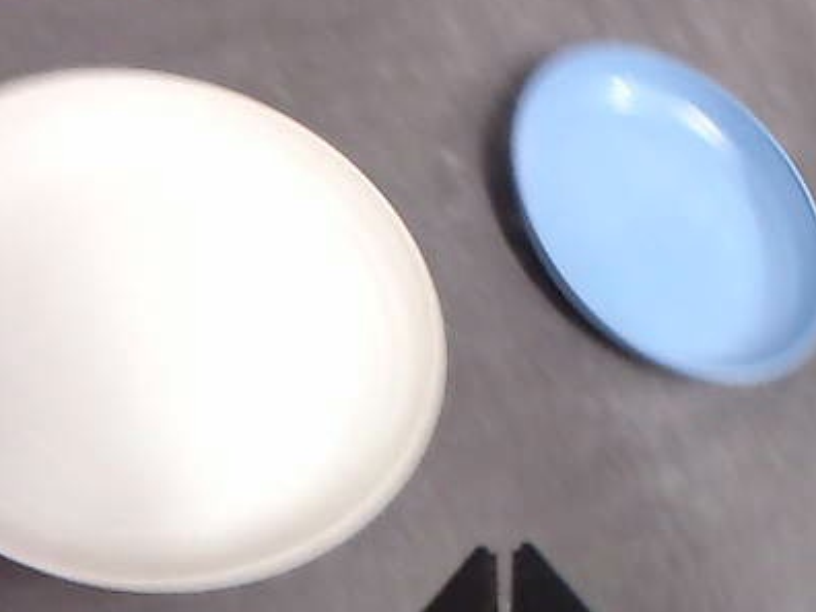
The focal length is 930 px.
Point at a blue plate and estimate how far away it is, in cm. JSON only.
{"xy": [674, 211], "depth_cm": 51.7}
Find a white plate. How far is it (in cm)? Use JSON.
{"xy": [137, 328], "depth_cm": 34.5}
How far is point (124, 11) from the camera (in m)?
0.40
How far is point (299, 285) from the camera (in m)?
0.38
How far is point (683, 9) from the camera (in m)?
0.61
